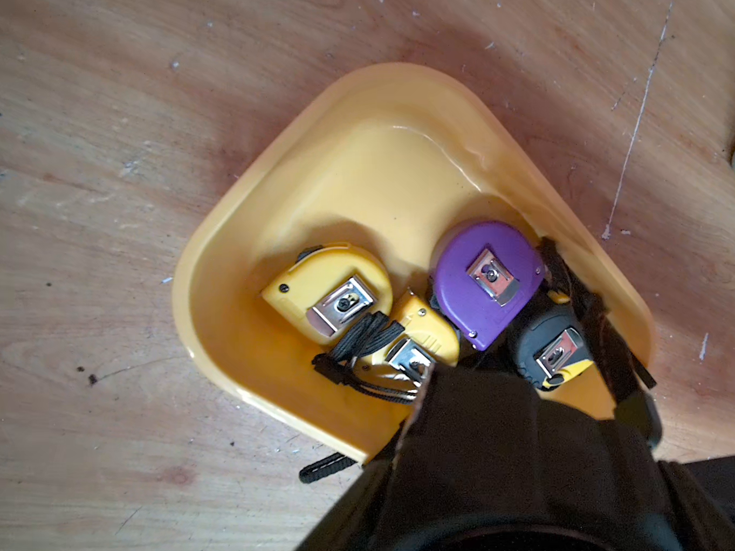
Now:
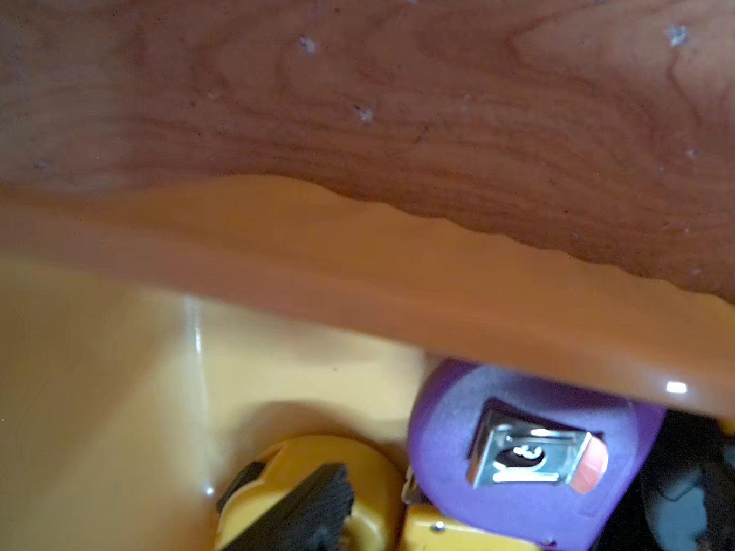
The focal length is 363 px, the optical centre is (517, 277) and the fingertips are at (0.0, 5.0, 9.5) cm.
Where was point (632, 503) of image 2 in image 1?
[510, 330]
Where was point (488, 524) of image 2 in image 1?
[453, 313]
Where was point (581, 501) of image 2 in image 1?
[496, 314]
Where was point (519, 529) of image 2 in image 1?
[465, 321]
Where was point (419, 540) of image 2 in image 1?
[409, 317]
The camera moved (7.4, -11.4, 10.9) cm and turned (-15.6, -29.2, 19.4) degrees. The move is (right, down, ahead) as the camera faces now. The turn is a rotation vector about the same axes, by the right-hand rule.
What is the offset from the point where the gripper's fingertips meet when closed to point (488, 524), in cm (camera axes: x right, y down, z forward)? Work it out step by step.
Match in image 1: (453, 313)
Lens distortion: small
Without the rotation = (453, 313) rotated by (15.6, 29.2, -19.4) degrees = (640, 200)
Shift in y = 200 - 524 = -324 px
Pixels from centre = 200 - 277 = -77 px
Depth = (focal length * move down - pixels from centre * move ahead) / shift = (363 * (-11.4) - (-77) * 10.9) / (-324) = (-4138.2 - (-839.3)) / (-324) = -3298.9 / (-324) = 10.2 cm
Right of the camera ~ -0.8 cm
Down from the camera ~ 6.5 cm
Offset = (right, down, depth) - fingertips = (-0.8, 6.5, 10.2) - (0.0, 5.0, 9.5) = (-0.8, 1.5, 0.7) cm
Would the fingertips close on that exact spot? maybe
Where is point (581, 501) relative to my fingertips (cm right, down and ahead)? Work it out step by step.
Match in image 1: (496, 314)
Lens distortion: small
Without the rotation = (496, 314) rotated by (15.6, 29.2, -19.4) degrees = (689, 183)
Shift in y = 183 - 501 = -318 px
Pixels from centre = 183 - 277 = -94 px
Depth = (focal length * move down - pixels from centre * move ahead) / shift = (363 * (-11.4) - (-94) * 10.9) / (-318) = (-4138.2 - (-1024.6)) / (-318) = -3113.6 / (-318) = 9.8 cm
Right of the camera ~ 1.7 cm
Down from the camera ~ 5.7 cm
Offset = (right, down, depth) - fingertips = (1.7, 5.7, 9.8) - (0.0, 5.0, 9.5) = (1.7, 0.7, 0.3) cm
Would the fingertips close on that exact spot? yes
